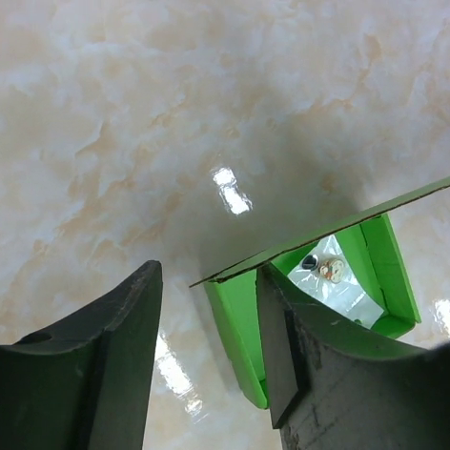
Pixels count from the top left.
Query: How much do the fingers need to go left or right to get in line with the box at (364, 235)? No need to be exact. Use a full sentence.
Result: To be in line with the box at (364, 235), the fingertips should slide 4 inches to the right.
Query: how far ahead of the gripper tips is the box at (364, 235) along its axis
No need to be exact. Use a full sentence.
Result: Depth-wise, along the approach, the box at (364, 235) lies in front of the fingers by 3 inches.
